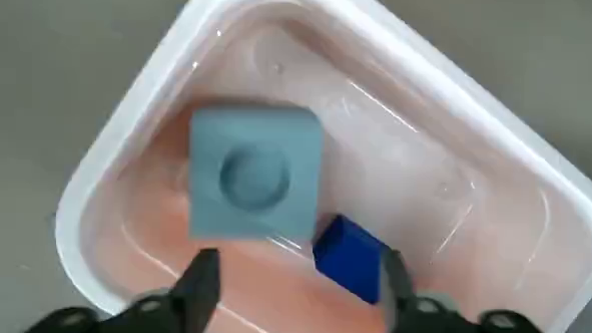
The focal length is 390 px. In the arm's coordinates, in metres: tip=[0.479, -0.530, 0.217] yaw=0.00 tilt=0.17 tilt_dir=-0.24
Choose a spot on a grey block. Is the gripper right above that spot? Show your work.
Grey block: at (255, 174)
Going straight down, the gripper lands at: (282, 168)
Offset right in the picture ~ -0.022 m
Offset up in the picture ~ -0.004 m
Picture right, in the arm's axes = (cos(yaw), sin(yaw)) = (cos(0.00), sin(0.00)) = (1.000, 0.000)
Picture up, in the arm's axes = (-sin(yaw), cos(yaw)) = (0.000, 1.000)
Move = offset right * picture right + offset up * picture up = -0.022 * (1.000, 0.000) + (-0.004) * (0.000, 1.000) = (-0.022, -0.004) m
Goal = tip + move = (0.479, -0.530) + (-0.022, -0.004) = (0.457, -0.534) m
Distance to move = sqrt((-0.022)**2 + (-0.004)**2) = 0.022 m
Lined up (within 0.02 m)? 0.022 >= 0.02, so no
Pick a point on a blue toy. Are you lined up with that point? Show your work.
Blue toy: at (351, 258)
Going straight down, the gripper lands at: (282, 168)
Offset right in the picture ~ 0.062 m
Offset up in the picture ~ -0.094 m
Picture right, in the arm's axes = (cos(yaw), sin(yaw)) = (cos(0.00), sin(0.00)) = (1.000, 0.000)
Picture up, in the arm's axes = (-sin(yaw), cos(yaw)) = (0.000, 1.000)
Move = offset right * picture right + offset up * picture up = 0.062 * (1.000, 0.000) + (-0.094) * (0.000, 1.000) = (0.062, -0.094) m
Goal = tip + move = (0.479, -0.530) + (0.062, -0.094) = (0.541, -0.624) m
Distance to move = sqrt(0.062**2 + (-0.094)**2) = 0.113 m
Lined up (within 0.02 m)? 0.113 >= 0.02, so no
